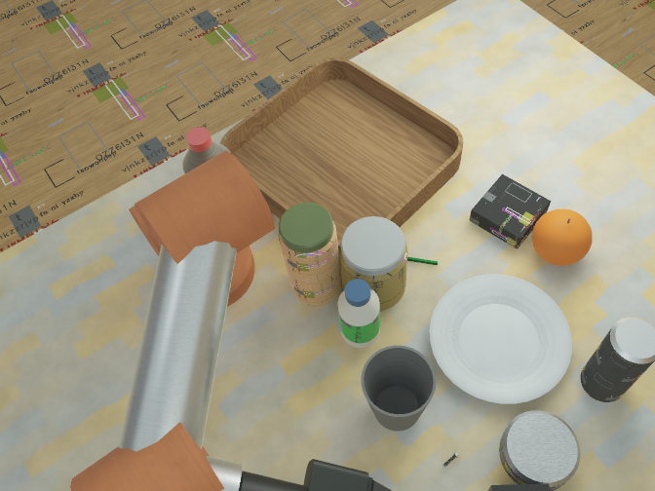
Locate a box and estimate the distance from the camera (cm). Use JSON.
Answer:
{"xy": [509, 210], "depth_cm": 89.9}

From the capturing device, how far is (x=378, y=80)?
3.361 feet

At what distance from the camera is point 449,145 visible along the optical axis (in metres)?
0.995

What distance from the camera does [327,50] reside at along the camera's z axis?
2015mm

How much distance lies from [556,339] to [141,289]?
0.553 metres

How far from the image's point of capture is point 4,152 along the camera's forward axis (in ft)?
6.207

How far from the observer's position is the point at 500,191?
3.010 feet

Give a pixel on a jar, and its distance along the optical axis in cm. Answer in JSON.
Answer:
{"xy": [375, 257], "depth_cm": 78.0}

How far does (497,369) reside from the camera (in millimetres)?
807

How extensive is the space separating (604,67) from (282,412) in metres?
0.757

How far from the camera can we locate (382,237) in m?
0.795

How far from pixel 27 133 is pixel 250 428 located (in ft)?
4.831

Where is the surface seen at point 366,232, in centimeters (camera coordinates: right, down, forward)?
(4.7, -1.6, 80.0)

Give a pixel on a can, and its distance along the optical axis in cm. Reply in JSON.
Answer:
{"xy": [621, 358], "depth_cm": 67.7}

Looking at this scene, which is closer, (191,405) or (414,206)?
(191,405)

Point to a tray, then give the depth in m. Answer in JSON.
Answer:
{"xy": [346, 146], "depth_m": 1.013}

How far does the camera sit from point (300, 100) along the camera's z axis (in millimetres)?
1070

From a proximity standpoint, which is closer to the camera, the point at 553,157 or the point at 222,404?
the point at 222,404

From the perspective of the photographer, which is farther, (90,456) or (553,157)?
(553,157)

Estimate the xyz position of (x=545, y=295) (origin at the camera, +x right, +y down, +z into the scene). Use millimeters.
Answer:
(282, 65, 842)

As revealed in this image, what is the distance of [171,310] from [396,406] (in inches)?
13.04
